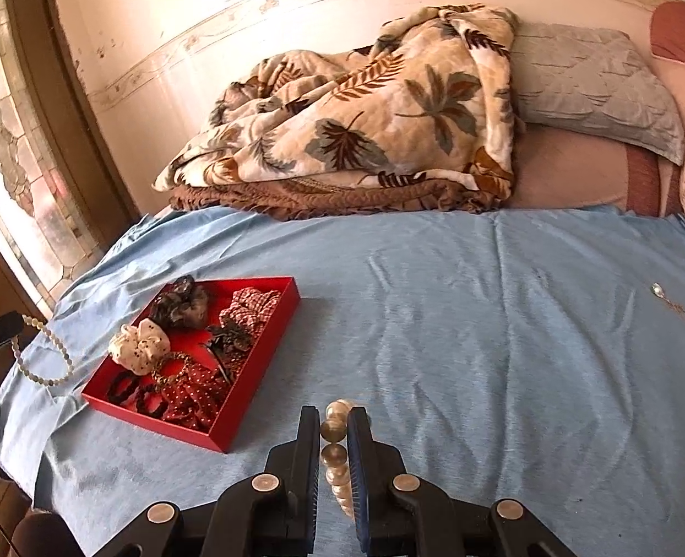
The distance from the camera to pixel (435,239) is 500 mm.
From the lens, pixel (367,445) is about 90 mm away.
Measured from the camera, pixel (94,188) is 1031 mm away.
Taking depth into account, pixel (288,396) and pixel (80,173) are 1255 mm apart.
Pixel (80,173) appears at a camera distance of 958 mm.
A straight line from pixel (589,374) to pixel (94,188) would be 1500 mm long.
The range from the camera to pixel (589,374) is 256 mm.
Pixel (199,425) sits 277 mm from the camera.
